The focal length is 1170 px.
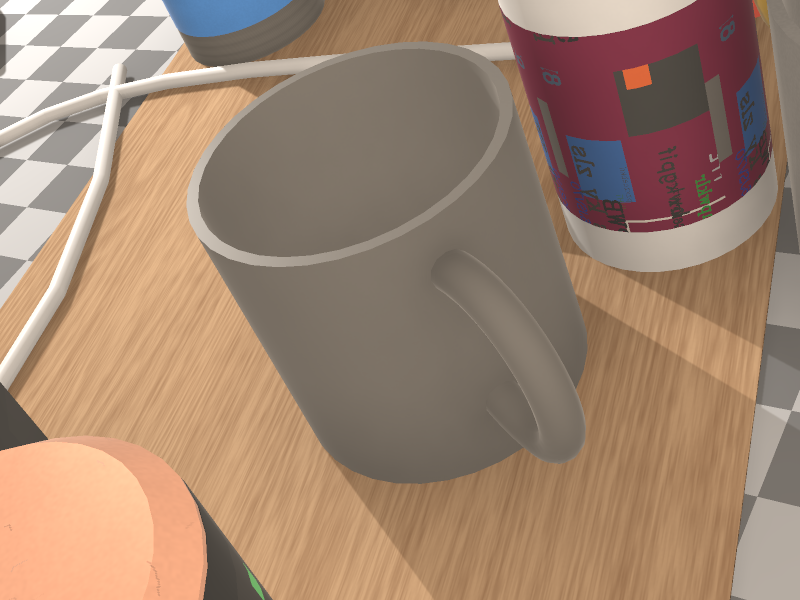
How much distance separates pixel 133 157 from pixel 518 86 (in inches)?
6.08

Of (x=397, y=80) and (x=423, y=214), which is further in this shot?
(x=397, y=80)

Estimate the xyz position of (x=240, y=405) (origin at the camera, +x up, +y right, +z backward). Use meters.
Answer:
(-0.030, -0.046, -0.336)

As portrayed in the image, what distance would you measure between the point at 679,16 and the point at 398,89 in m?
0.074

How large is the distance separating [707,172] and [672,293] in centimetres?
3.5

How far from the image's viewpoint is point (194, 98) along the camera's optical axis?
472 mm

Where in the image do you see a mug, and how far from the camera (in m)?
[391, 291], 0.249 m

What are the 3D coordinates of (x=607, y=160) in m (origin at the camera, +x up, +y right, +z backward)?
(0.035, 0.053, -0.296)

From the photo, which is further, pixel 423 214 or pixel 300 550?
pixel 300 550

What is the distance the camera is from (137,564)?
0.412ft

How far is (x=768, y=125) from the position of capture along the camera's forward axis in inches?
12.23

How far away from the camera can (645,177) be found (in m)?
0.296

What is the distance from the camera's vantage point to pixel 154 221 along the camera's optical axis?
41.8cm

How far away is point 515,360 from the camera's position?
23.1 centimetres

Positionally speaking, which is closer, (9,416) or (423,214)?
(423,214)

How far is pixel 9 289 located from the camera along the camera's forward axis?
0.419 meters

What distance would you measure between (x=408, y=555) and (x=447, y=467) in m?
0.024

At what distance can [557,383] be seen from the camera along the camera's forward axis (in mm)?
231
